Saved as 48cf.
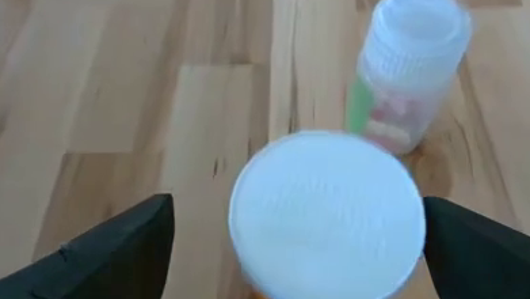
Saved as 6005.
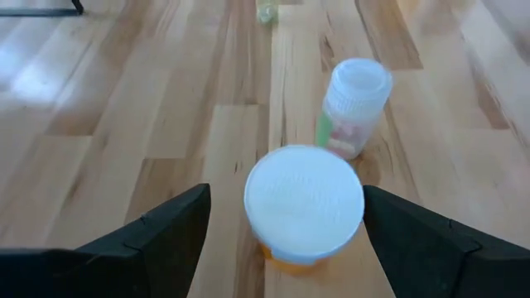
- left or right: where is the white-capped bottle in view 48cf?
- right
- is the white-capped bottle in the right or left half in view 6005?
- right
